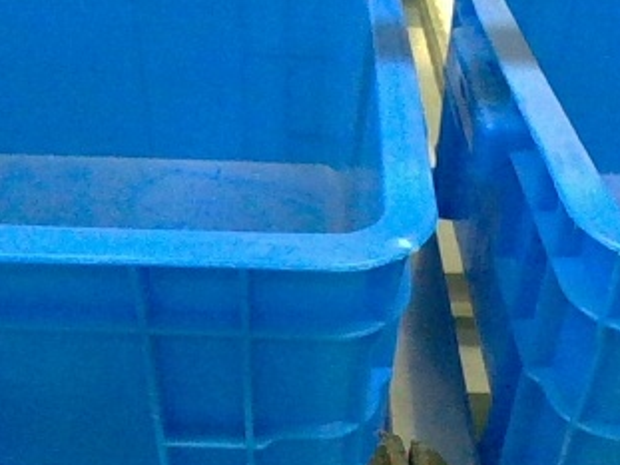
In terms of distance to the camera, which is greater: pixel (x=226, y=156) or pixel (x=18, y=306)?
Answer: Pixel (x=226, y=156)
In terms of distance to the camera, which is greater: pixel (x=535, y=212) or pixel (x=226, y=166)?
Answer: Pixel (x=226, y=166)
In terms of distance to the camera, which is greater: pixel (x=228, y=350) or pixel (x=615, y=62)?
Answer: Pixel (x=615, y=62)
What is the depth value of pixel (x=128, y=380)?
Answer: 24.2 centimetres
